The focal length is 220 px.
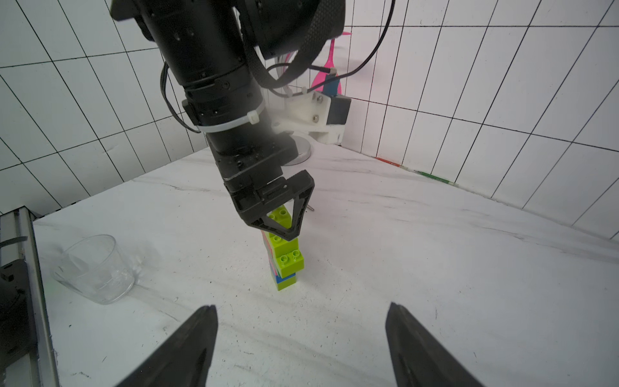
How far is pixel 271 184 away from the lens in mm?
187

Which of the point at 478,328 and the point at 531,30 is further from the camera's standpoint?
the point at 531,30

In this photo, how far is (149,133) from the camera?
0.635 meters

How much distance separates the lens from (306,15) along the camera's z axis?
0.434 feet

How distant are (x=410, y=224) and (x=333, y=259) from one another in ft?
0.593

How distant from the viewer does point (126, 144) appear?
600 millimetres

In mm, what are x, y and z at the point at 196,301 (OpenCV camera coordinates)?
(-158, 152, 327)

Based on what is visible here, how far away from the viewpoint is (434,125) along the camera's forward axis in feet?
1.702

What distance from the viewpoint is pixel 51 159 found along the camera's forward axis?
50.3 cm

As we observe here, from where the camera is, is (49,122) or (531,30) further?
(49,122)

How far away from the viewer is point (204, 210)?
1.570 ft

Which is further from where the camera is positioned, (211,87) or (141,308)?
(141,308)

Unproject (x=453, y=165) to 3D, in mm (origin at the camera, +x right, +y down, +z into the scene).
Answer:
(374, -65, 531)

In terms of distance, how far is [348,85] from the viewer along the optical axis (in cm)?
61.6

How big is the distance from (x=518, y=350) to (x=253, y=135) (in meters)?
0.396

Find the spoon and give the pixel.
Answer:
[331, 57]

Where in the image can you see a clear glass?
(95, 268)

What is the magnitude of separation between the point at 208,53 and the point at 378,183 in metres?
0.471

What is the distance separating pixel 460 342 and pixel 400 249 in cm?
14.3
